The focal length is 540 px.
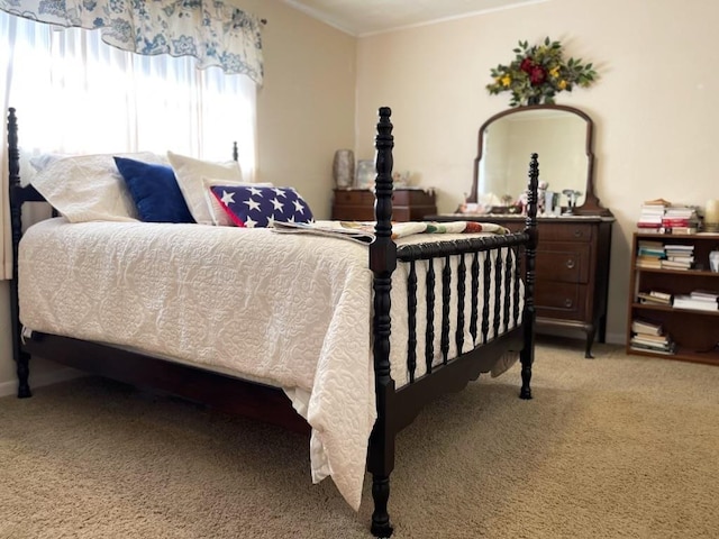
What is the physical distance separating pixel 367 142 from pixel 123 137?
7.13ft

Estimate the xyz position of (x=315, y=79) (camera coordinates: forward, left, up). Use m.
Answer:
(4.11, 0.34, 1.45)

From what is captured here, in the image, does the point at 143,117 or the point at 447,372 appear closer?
the point at 447,372

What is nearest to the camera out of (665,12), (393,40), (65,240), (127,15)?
(65,240)

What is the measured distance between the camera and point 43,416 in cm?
224

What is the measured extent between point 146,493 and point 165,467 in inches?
6.6

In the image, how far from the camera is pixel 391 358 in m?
1.51

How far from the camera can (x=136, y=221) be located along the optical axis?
2.33 m

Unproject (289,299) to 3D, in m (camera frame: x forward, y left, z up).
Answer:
(1.51, 0.20, -0.08)

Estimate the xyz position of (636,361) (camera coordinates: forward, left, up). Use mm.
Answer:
(3158, -1620, -536)

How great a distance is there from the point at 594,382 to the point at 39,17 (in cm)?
312

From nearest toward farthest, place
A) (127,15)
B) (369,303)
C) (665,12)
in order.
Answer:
1. (369,303)
2. (127,15)
3. (665,12)

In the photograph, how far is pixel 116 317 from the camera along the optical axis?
1.96 m

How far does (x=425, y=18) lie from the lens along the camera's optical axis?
4066 mm

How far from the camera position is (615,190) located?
3.56 metres

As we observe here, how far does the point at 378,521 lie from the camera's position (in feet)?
4.69

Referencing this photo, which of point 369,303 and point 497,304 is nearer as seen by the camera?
point 369,303

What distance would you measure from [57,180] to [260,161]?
1.51m

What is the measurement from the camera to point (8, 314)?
251 cm

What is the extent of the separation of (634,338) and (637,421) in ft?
4.01

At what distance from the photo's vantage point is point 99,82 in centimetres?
271

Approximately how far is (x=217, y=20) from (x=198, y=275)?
215cm

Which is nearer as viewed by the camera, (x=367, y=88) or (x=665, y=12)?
(x=665, y=12)
